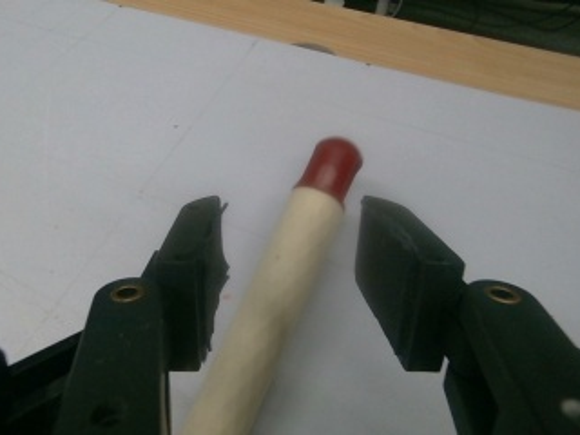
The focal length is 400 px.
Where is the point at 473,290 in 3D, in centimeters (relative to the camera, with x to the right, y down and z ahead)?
(3.3, 1.3, 7.4)

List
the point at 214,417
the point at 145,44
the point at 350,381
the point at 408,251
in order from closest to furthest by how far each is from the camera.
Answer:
the point at 408,251
the point at 214,417
the point at 350,381
the point at 145,44

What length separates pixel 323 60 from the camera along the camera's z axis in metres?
0.265

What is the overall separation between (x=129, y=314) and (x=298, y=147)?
0.170 meters

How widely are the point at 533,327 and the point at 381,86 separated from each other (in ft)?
0.701

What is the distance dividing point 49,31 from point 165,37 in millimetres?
89

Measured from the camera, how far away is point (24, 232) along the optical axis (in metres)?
0.182

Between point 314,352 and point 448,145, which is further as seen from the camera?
point 448,145

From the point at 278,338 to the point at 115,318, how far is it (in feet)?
0.303

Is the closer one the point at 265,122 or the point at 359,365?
the point at 359,365

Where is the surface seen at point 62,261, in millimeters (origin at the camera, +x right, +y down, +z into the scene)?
(-106, 21, 175)

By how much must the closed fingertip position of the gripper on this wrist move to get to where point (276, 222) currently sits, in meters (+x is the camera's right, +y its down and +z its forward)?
(-0.007, -0.004, 0.080)

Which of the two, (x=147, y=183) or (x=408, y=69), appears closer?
(x=147, y=183)

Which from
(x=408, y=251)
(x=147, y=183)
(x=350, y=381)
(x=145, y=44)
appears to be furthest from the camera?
(x=145, y=44)

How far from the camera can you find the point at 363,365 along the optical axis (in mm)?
157

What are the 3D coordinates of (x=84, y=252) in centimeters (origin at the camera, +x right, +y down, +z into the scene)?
(-9.7, 1.7, 17.8)

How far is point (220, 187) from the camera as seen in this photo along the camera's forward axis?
20.3 cm

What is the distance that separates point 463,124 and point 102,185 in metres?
0.205

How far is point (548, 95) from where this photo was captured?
0.283 m

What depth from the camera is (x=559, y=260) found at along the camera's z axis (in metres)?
0.189

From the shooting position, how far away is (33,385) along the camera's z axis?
2.39 inches

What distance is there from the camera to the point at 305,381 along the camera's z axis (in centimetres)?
15.2

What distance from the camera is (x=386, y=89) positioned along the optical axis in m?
0.251

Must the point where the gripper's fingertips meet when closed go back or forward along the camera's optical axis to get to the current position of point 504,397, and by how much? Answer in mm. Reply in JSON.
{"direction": "back", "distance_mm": 57}

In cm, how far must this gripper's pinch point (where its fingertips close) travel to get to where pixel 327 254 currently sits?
7.4

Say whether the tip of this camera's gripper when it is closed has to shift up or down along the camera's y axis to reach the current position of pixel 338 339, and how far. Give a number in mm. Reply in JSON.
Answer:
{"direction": "down", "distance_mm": 43}
